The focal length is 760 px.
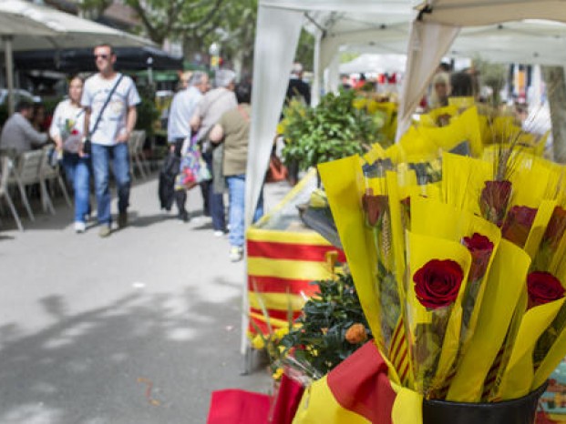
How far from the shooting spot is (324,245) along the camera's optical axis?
186 inches

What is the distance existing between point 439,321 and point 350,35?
10.0 metres

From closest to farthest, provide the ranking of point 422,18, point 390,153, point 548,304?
point 548,304 → point 390,153 → point 422,18

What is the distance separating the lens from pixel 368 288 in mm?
1983

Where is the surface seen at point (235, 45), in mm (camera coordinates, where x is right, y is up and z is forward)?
(-2882, 10171, 46092)

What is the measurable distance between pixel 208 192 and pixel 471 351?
793 cm

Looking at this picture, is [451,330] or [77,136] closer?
[451,330]

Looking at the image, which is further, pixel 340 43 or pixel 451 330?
pixel 340 43

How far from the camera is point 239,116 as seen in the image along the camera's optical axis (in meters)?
7.74

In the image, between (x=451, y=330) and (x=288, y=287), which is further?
(x=288, y=287)

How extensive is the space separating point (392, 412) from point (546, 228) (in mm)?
575

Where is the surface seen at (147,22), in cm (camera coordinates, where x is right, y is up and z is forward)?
(-448, 628, 2503)

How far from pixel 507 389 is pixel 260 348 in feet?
8.36

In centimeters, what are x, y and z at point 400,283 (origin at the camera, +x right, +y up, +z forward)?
(28, -17, 179)

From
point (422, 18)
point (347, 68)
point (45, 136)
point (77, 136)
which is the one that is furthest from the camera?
point (347, 68)

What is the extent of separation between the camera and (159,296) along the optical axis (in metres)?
6.64

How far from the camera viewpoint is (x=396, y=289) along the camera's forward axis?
1.87 m

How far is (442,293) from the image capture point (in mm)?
1588

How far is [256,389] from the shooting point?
4.76 meters

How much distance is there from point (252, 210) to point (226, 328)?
1.33m

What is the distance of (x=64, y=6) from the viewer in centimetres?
2828

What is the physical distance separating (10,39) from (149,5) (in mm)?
17849

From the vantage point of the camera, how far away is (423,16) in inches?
172
